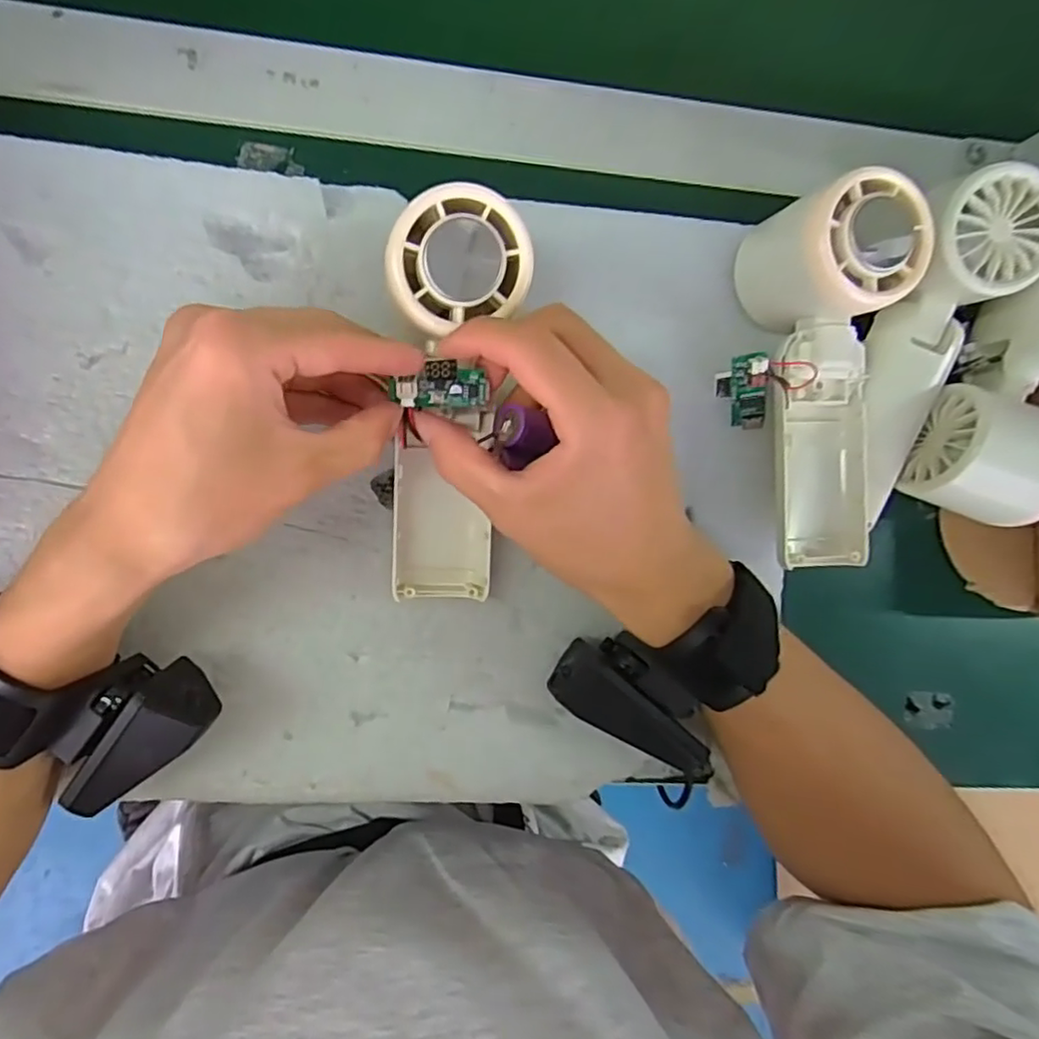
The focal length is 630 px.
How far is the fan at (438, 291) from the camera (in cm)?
26.3
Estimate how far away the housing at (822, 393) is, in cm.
29.1
